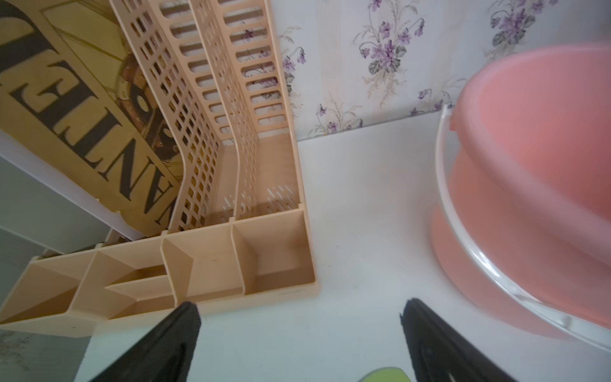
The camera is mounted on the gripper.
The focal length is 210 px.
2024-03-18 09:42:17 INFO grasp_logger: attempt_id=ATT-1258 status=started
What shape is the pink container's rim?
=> Rounded
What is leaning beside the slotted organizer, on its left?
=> A board with large dark letters
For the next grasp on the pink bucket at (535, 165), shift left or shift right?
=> right
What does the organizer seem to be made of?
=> It seems to be made of plastic.
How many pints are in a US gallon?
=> 8 pints
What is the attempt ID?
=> ATT-1258
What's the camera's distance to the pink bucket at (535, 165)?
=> approximately 0.247 meters
